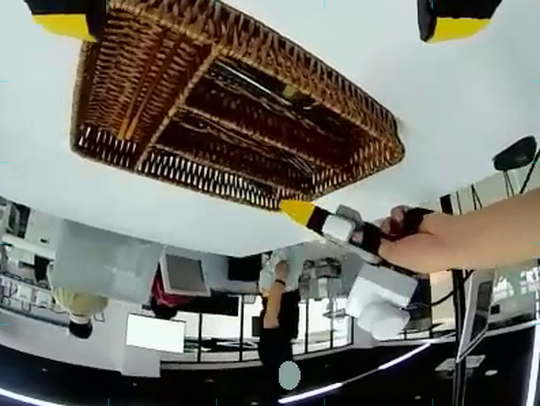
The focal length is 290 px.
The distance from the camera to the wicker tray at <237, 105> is 0.28 m.
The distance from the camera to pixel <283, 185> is 0.41 m.
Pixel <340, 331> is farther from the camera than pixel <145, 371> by 1.84 m.
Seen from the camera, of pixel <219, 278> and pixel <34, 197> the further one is pixel <219, 278>.
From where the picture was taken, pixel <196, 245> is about 1.05 m away.
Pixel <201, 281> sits 2.15 m from the camera.
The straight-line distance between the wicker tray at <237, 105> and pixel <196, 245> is 0.85 m.
